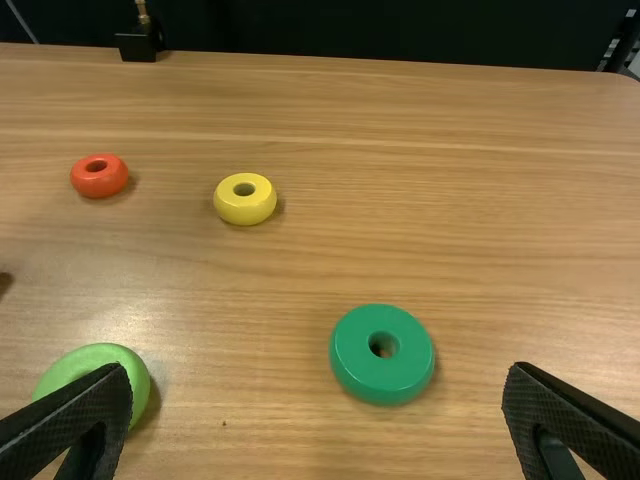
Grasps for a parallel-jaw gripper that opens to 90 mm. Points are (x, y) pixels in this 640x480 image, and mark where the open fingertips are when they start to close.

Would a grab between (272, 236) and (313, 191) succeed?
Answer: No

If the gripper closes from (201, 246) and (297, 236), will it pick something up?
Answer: No

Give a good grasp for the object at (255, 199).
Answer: [[202, 209], [289, 201]]

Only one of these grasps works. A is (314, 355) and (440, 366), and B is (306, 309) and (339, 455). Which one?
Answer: A

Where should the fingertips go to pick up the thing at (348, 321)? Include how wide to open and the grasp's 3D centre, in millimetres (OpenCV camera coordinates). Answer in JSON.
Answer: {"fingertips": [[313, 336], [448, 386]], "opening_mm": 79, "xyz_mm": [37, 67, 220]}

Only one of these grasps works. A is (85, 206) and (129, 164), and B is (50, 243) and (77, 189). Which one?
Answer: A

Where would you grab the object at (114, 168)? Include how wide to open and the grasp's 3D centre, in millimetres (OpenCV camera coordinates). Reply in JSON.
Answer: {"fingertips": [[60, 195], [142, 171]], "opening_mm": 65, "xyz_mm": [-177, -50, 324]}

